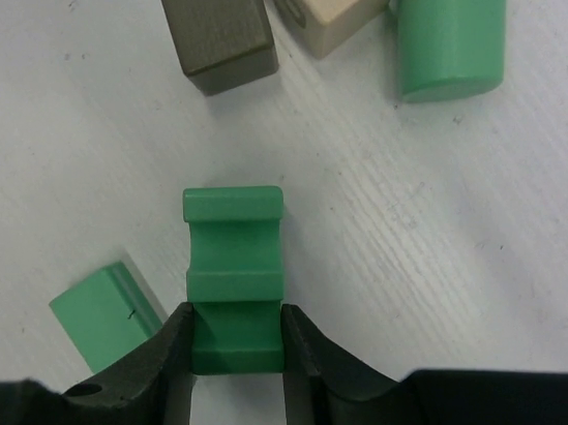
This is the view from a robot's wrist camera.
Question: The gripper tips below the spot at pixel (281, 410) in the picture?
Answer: no

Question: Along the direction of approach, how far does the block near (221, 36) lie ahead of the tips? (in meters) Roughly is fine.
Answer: 0.05 m

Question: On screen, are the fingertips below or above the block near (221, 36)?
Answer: below

